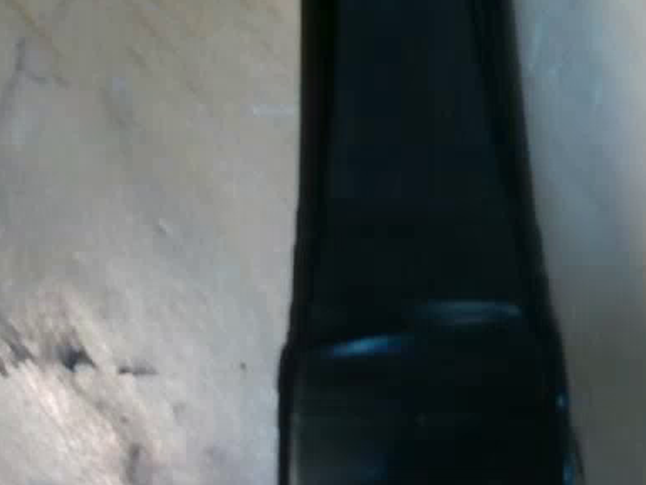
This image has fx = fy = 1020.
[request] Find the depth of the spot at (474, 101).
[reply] ~9.4 centimetres
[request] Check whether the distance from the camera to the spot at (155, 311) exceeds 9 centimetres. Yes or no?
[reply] Yes
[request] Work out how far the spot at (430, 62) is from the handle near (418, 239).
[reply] ~1.7 centimetres
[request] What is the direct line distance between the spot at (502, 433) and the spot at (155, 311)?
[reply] ~6.2 centimetres
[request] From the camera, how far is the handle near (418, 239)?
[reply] ~9.0 centimetres
